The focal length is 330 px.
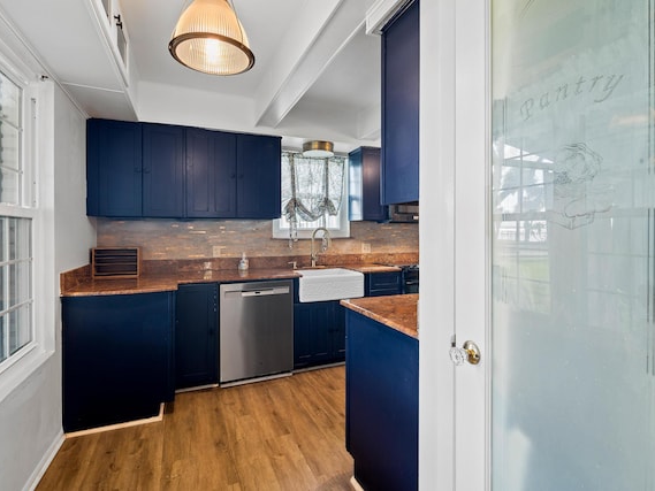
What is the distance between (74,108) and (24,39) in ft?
2.75

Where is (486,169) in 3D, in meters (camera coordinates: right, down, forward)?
(0.43, -0.20, 0.91)

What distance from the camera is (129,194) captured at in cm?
276

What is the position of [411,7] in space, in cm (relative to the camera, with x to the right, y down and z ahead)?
(33, -93, 132)

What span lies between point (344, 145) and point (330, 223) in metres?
0.90

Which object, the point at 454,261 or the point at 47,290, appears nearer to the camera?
the point at 454,261

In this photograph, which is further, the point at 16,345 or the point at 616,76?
the point at 16,345

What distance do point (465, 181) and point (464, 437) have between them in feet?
2.46

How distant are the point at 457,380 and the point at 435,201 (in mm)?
550

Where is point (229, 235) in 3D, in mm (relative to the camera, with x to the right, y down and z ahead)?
(-1011, -107, 3412)

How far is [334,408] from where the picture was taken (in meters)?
2.47

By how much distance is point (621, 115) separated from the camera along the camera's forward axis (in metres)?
0.64

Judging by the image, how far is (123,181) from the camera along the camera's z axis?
273 centimetres

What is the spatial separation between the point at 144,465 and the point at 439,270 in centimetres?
194

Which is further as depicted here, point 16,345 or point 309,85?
point 309,85

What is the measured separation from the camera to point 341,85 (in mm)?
2933

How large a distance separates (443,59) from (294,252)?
2843mm

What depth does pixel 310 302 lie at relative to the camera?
3092 millimetres

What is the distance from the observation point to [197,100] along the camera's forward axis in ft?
9.86

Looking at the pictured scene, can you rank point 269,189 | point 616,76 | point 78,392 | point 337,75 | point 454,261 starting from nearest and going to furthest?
point 616,76 → point 454,261 → point 78,392 → point 337,75 → point 269,189

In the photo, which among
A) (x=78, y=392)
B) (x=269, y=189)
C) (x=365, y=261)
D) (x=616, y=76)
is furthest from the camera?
(x=365, y=261)

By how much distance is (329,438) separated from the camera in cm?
210

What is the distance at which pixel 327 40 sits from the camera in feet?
5.86
